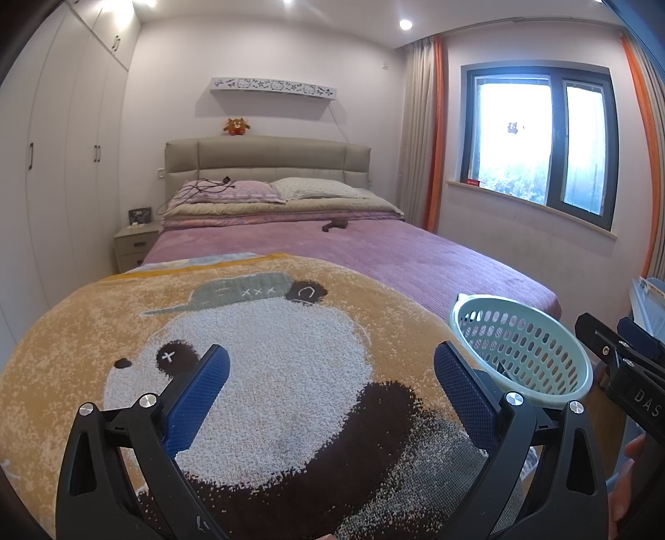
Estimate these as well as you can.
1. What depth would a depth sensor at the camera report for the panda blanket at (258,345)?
Its depth is about 0.23 m.
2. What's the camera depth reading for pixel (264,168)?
Depth: 1.96 m.
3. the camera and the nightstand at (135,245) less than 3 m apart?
Yes.
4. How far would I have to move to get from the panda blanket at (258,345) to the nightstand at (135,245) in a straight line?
Roughly 2.00 m.
